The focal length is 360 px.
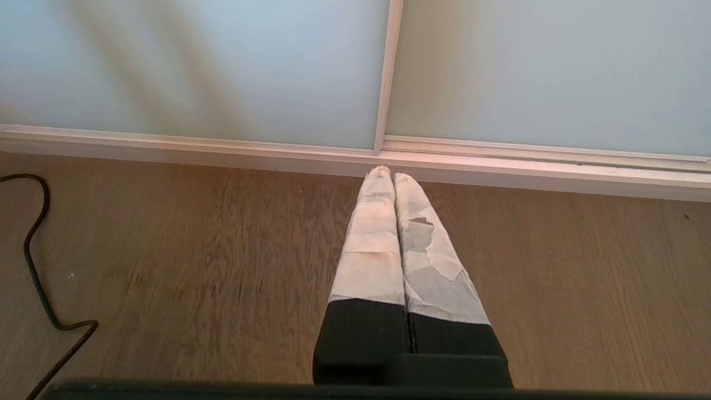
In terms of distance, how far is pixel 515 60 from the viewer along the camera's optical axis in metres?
0.51

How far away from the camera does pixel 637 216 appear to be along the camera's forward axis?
0.77 m

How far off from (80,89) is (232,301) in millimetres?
463

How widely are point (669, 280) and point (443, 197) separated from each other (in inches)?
18.92

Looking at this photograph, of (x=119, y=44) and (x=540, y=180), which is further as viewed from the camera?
(x=540, y=180)

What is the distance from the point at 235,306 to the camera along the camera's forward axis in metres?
0.67

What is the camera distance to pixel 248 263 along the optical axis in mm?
701

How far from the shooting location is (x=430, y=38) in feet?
1.61

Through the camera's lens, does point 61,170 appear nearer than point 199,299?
No

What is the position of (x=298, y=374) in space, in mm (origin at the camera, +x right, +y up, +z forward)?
(-104, -299, 620)

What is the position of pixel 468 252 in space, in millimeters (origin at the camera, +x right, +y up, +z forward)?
(223, -101, 722)

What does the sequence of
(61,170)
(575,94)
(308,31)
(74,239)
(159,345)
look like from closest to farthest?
(308,31) → (575,94) → (159,345) → (74,239) → (61,170)

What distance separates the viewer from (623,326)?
0.68 m

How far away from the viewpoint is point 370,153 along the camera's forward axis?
0.73 metres

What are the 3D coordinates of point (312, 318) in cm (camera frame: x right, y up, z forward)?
(-8.4, -21.4, 66.0)

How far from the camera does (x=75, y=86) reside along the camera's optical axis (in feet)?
2.03

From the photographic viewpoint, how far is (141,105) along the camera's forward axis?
652mm

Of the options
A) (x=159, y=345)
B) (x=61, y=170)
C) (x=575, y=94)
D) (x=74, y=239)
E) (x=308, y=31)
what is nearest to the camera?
(x=308, y=31)

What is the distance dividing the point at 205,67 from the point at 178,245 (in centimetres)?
35.5

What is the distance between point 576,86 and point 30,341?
3.336ft

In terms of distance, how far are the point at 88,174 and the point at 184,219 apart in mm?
251

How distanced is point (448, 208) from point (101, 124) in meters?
0.73

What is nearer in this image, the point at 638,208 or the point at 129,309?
the point at 129,309
